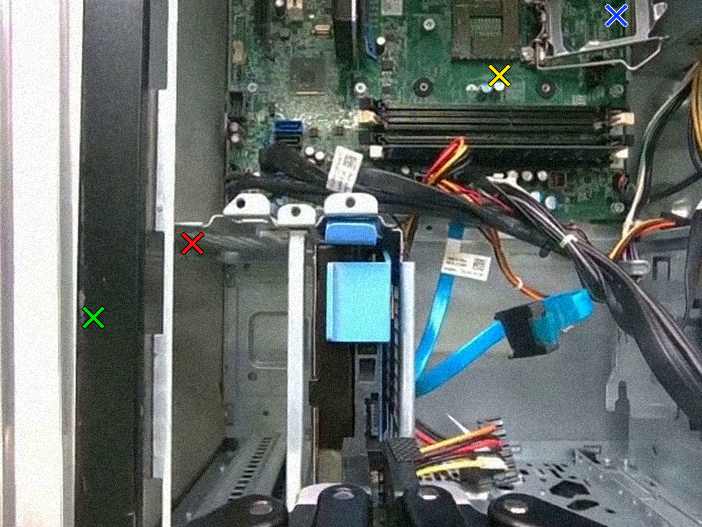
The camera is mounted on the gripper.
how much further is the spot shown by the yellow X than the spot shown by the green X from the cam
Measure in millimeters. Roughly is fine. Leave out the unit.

160

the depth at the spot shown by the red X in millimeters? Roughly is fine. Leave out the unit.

242

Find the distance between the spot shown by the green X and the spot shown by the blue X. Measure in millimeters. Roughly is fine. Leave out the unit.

333

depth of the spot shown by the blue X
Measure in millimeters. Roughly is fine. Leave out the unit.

306

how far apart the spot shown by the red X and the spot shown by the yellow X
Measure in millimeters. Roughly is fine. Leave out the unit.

209

